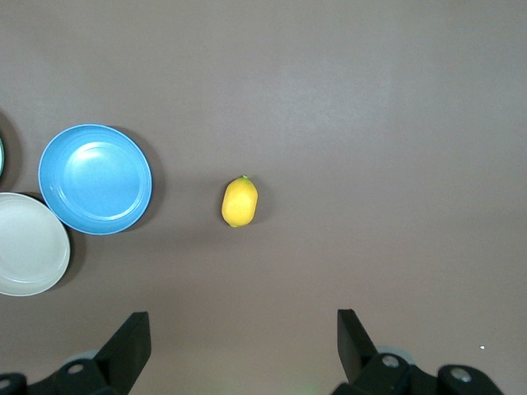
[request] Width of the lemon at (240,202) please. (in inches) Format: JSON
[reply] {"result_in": 2.3}
